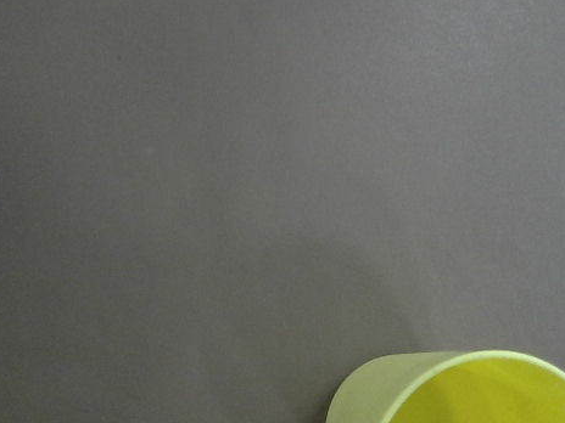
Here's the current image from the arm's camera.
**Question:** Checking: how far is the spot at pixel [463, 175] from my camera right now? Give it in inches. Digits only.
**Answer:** 9.6

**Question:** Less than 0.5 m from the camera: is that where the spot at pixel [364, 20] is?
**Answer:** yes

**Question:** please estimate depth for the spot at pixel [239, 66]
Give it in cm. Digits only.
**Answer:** 23.5

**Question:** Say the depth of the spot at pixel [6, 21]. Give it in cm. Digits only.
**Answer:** 22.4

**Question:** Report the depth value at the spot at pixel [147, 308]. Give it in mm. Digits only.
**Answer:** 217

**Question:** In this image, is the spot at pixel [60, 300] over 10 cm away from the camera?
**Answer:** yes

